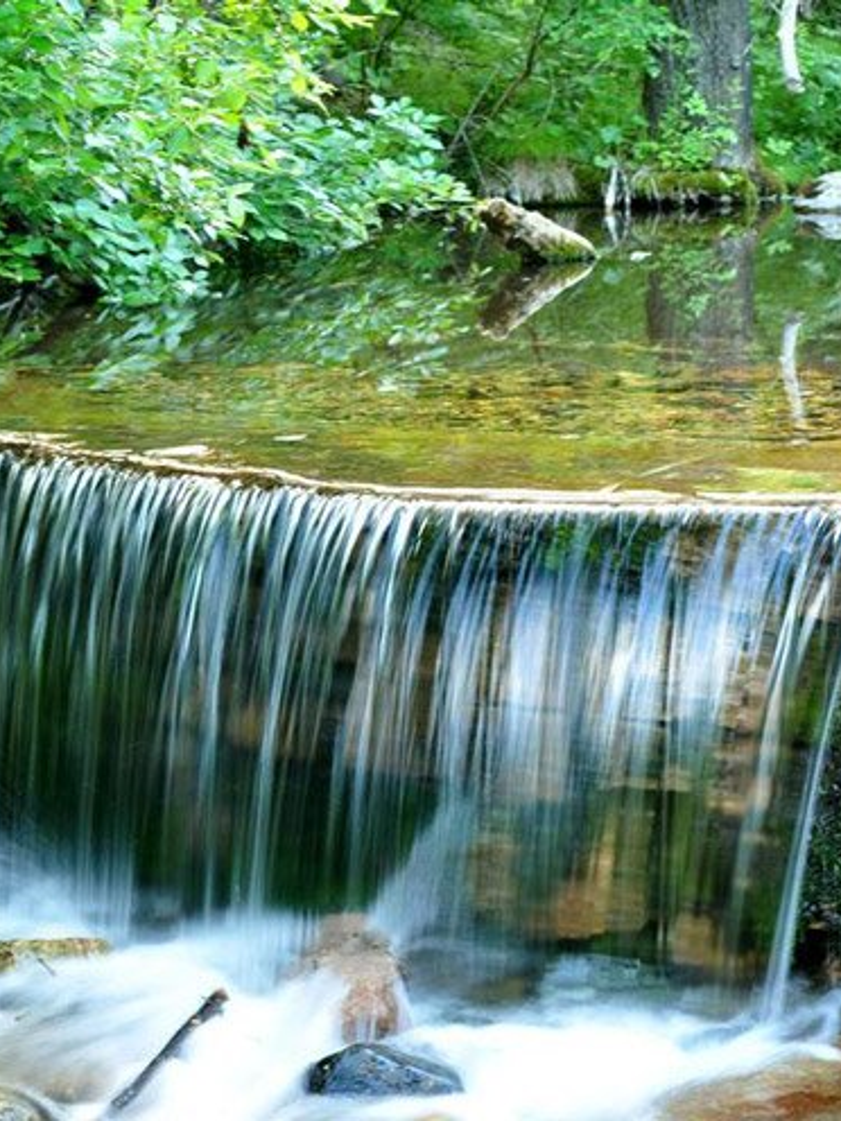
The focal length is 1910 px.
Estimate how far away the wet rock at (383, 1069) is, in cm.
467.2
